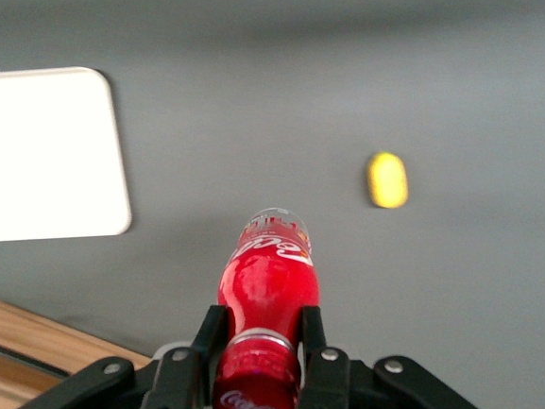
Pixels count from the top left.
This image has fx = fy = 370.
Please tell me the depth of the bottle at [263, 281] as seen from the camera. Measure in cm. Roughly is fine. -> 15 cm
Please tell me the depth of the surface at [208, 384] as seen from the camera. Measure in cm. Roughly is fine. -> 12 cm
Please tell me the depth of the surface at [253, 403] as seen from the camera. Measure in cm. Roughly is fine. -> 11 cm
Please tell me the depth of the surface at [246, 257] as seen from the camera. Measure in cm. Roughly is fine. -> 16 cm
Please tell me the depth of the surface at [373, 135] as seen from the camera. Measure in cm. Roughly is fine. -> 56 cm
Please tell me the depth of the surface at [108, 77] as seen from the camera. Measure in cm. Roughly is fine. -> 55 cm
